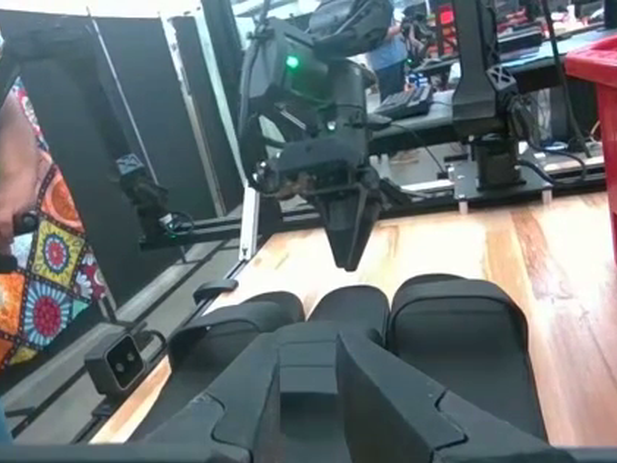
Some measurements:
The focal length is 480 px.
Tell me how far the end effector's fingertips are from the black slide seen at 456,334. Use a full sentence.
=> The distance separating the black slide seen at 456,334 from the fingertips is 28.5 cm.
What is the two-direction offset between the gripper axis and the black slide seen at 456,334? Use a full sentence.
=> To center the black slide seen at 456,334 on the tool axis, the gripper moves 13.4 cm right and 11.9 cm down.
